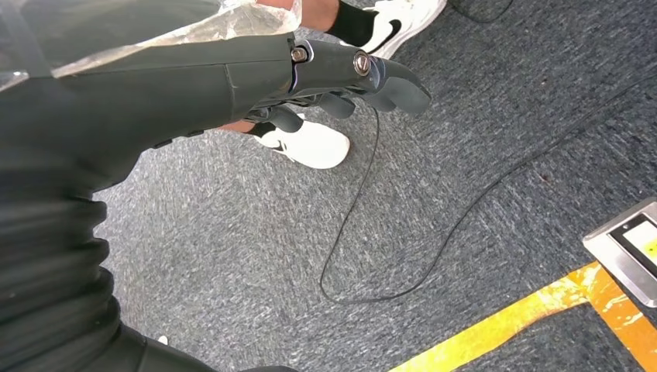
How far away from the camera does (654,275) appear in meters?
0.457

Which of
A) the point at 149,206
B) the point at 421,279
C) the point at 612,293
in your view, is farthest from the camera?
the point at 149,206

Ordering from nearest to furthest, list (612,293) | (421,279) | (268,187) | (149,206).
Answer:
(612,293) < (421,279) < (268,187) < (149,206)

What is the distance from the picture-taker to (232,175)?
42.05 inches

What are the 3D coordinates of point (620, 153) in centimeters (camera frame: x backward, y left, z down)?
(-53.0, -46.6, -5.7)

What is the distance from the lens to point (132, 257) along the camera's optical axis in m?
1.265

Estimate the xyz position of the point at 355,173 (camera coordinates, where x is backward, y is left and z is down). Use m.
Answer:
(-0.794, -0.063, -0.035)

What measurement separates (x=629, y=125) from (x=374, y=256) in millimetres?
489

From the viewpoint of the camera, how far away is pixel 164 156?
1345 mm

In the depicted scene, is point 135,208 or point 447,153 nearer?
point 447,153

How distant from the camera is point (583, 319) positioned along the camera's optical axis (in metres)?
0.487

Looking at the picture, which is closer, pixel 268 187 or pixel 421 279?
pixel 421 279

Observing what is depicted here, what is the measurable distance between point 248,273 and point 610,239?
0.767m

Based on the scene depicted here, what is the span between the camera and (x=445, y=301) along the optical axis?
599 mm

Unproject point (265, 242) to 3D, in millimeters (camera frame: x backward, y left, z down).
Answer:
(-896, 168, 144)

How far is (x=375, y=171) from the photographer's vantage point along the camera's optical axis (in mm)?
766

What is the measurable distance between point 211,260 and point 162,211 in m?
0.373

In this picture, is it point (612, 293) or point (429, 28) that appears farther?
point (429, 28)

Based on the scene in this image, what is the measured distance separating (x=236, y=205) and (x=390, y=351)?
606 millimetres

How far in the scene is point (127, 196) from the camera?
142.3 cm

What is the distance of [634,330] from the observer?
1.497 feet

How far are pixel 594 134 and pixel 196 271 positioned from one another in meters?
1.033

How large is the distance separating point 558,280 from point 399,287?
264mm
